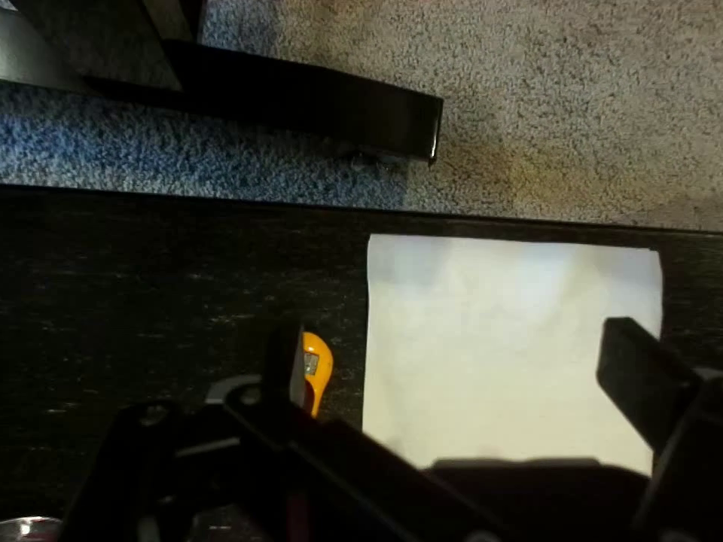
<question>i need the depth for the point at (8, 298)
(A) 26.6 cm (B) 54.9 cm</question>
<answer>(A) 26.6 cm</answer>
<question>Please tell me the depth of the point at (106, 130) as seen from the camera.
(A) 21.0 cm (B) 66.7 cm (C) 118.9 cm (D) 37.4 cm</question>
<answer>(B) 66.7 cm</answer>
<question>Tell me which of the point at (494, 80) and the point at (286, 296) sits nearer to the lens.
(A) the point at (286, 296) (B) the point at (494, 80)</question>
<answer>(A) the point at (286, 296)</answer>
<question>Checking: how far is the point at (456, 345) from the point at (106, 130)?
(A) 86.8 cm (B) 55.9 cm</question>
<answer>(B) 55.9 cm</answer>
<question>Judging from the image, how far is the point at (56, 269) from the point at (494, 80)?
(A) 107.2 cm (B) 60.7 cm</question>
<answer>(B) 60.7 cm</answer>
